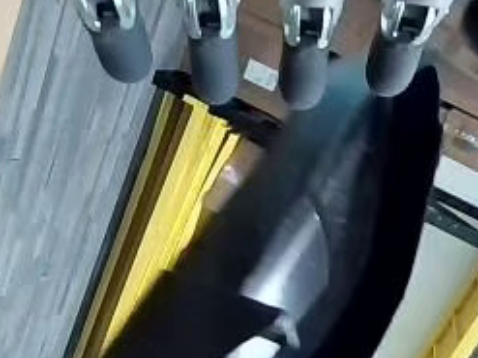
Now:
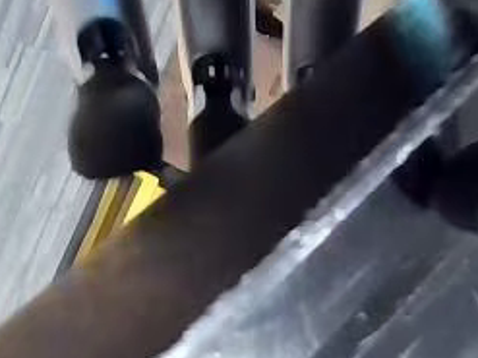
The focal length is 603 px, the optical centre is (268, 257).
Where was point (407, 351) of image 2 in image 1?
moved
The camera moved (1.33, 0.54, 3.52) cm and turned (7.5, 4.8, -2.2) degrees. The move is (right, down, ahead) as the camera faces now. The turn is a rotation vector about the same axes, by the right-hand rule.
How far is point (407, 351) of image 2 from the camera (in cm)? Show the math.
Same point in image 1: it moved, so can't triangulate
Estimated depth ≈ 15.2 cm
